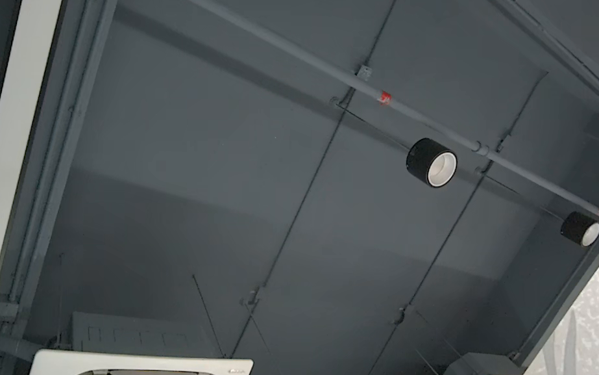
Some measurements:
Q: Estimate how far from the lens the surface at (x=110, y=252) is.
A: Roughly 246.7 cm from the viewpoint.
